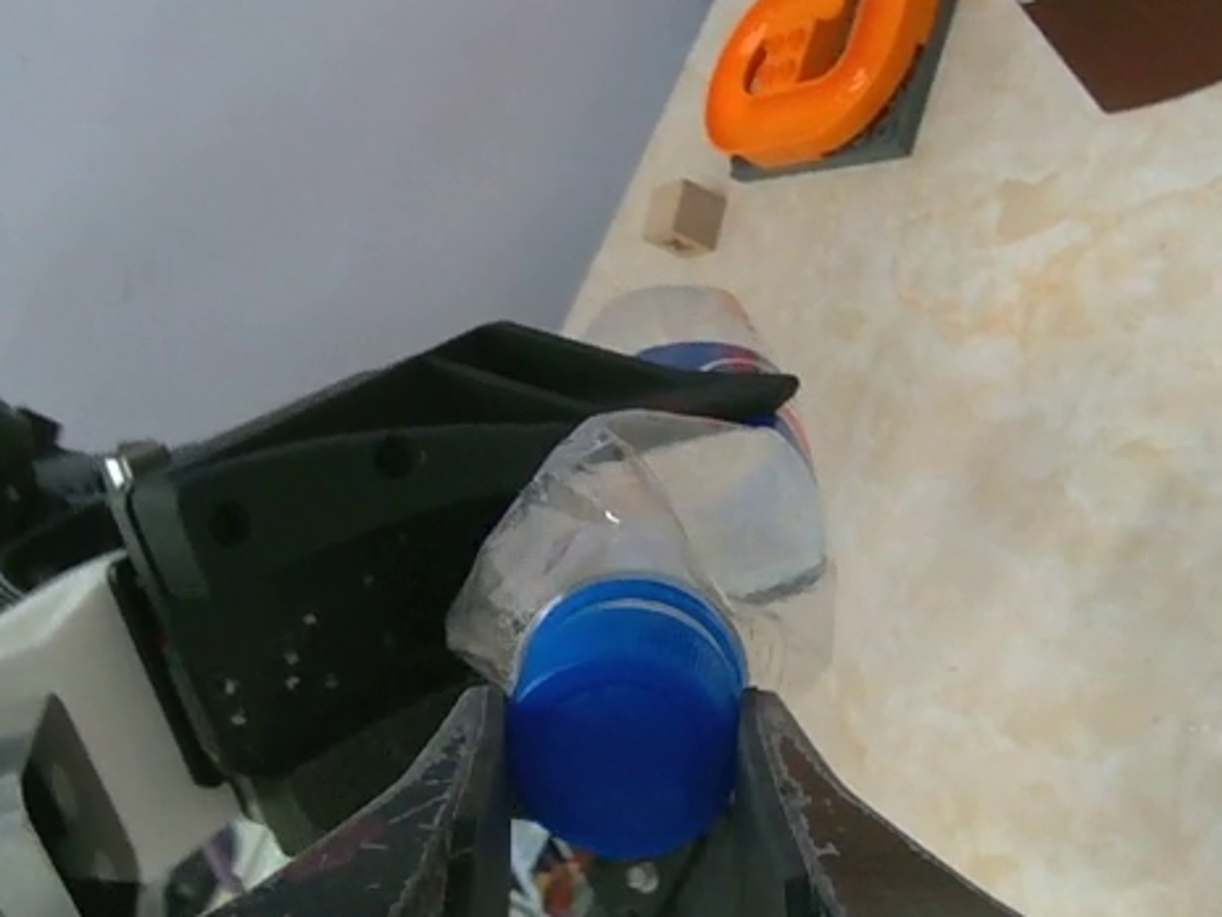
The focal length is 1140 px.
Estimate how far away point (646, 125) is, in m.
0.77
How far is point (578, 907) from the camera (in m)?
0.57
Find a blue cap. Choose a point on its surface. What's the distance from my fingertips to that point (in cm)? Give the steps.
Where the fingertips would meet: at (634, 711), depth ~ 14.9 cm
Blue cap: at (636, 670), depth ~ 13.1 cm
Forward = object depth - fingertip depth = 13.1 - 14.9 = -1.8 cm
Right of the fingertips ~ 0.1 cm
Down from the fingertips ~ -0.7 cm
Total distance = sqrt(forward**2 + right**2 + down**2) = sqrt((-1.8)**2 + 0.1**2 + (-0.7)**2) = 1.9 cm
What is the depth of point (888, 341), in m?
0.50
